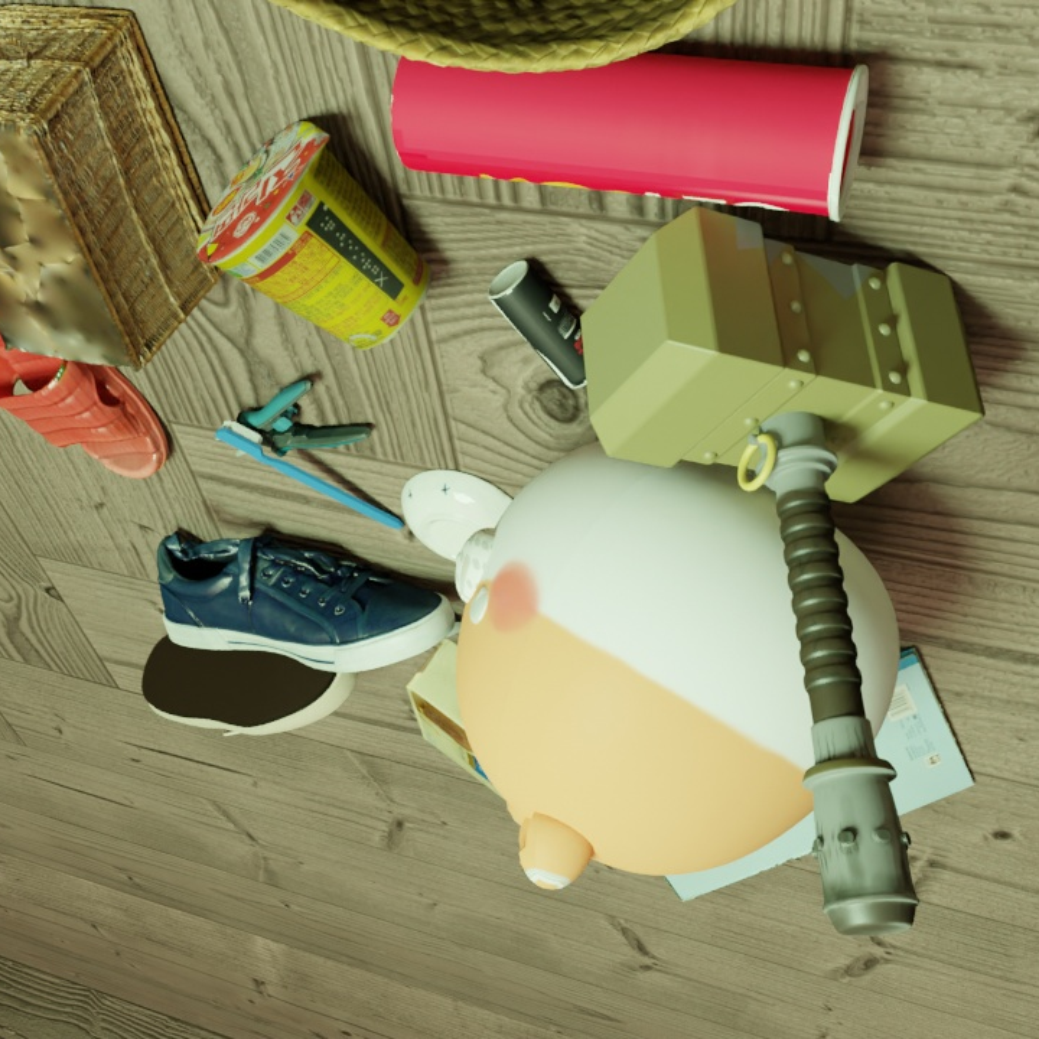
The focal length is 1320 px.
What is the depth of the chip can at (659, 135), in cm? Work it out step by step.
Edges: (392, 114), (860, 141)
Real size parallel to the image plane ≈ 22.9 cm
Apparent size = √((860 - 392)² + (141 - 114)²) = 469 px
Depth = focal length · real size / apparent size = 1320 · 22.9 / 469 = 64.5 cm
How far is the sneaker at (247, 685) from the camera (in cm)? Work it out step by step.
Edges: (142, 671), (342, 704)
Real size parallel to the image plane ≈ 19.3 cm
Apparent size = √((342 - 142)² + (704 - 671)²) = 203 px
Depth = focal length · real size / apparent size = 1320 · 19.3 / 203 = 125.5 cm
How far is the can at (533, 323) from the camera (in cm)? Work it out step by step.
Edges: (493, 278), (586, 382)
Real size parallel to the image plane ≈ 8.4 cm
Apparent size = √((586 - 493)² + (382 - 278)²) = 140 px
Depth = focal length · real size / apparent size = 1320 · 8.4 / 140 = 79.2 cm
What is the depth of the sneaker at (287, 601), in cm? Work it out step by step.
Edges: (157, 572), (454, 623)
Real size parallel to the image plane ≈ 25.1 cm
Apparent size = √((454 - 157)² + (623 - 572)²) = 301 px
Depth = focal length · real size / apparent size = 1320 · 25.1 / 301 = 110.1 cm
